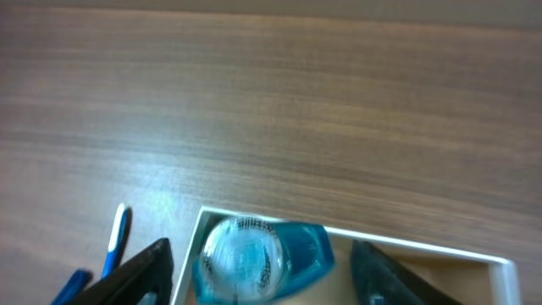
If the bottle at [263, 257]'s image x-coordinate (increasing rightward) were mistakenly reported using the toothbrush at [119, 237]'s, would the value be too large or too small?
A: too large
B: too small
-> B
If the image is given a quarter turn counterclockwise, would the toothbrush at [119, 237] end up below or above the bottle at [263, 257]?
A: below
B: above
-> A
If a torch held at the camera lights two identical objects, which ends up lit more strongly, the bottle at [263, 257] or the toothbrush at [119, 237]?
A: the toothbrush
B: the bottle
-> B
